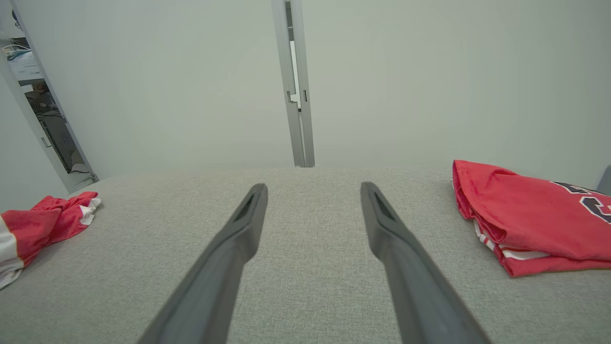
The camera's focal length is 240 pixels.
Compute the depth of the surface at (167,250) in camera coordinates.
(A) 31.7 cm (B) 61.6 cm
(A) 31.7 cm
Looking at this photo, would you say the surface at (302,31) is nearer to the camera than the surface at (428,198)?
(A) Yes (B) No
(B) No
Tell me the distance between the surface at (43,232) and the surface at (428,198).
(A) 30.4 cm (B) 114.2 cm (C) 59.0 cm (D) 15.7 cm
(C) 59.0 cm
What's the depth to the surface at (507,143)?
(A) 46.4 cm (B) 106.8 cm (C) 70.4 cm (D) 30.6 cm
(C) 70.4 cm
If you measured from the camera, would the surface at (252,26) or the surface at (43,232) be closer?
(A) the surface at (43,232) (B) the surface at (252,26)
(A) the surface at (43,232)
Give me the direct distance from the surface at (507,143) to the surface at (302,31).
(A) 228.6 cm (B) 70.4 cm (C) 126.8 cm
(B) 70.4 cm
